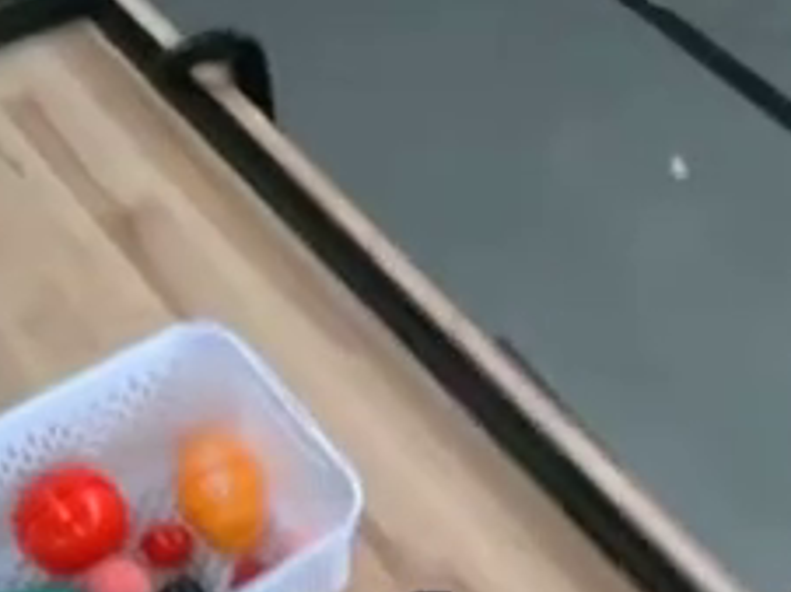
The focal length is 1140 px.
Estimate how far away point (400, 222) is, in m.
1.955
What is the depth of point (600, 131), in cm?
213.6
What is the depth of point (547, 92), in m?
2.184
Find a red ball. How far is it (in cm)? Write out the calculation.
Pixel: (71, 516)
Opposite edges: (30, 559), (109, 480)
Apparent size = √((109 - 30)² + (559 - 480)²) = 112 px
Physical size ≈ 5.3 cm
Depth = focal length × physical size / apparent size = 1140 × 5.3 / 112 = 53.9 cm
